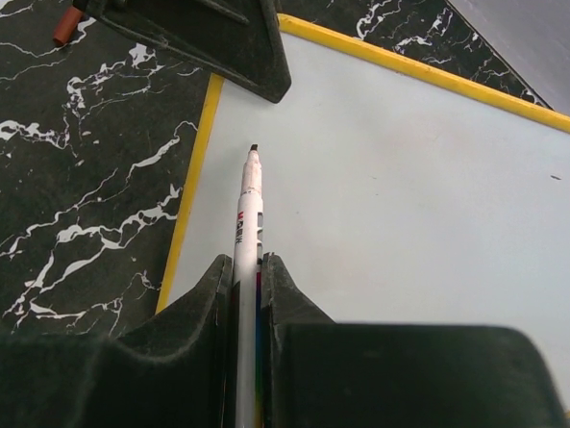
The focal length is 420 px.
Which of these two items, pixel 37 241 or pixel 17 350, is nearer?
pixel 17 350

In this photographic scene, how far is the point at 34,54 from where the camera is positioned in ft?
1.21

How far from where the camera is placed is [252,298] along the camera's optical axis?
0.417ft

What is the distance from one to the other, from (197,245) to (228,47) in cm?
11.7

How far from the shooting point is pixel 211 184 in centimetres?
21.4

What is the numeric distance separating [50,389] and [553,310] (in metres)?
0.31

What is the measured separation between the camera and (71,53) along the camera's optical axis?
1.240 ft

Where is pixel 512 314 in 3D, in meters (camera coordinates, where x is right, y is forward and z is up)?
(0.146, 0.272, -0.065)

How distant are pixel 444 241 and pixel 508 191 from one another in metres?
0.04

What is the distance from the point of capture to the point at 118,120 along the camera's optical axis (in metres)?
0.38

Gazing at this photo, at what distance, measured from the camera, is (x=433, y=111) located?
7.45 inches

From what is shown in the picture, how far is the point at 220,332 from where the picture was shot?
96mm

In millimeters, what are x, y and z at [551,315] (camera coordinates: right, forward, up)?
(171, 273, -66)

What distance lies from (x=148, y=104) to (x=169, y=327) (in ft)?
1.15

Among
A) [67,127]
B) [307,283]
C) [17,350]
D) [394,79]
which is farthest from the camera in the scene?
[67,127]

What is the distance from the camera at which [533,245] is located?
9.24 inches

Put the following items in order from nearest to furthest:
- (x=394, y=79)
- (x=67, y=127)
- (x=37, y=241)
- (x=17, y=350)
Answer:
(x=17, y=350) < (x=394, y=79) < (x=37, y=241) < (x=67, y=127)

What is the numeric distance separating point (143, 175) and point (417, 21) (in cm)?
37.9

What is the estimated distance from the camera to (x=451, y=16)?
20.87 inches

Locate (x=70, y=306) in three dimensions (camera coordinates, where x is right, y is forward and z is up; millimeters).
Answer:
(-175, 332, -75)

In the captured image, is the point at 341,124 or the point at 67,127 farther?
the point at 67,127

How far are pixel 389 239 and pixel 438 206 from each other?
32mm
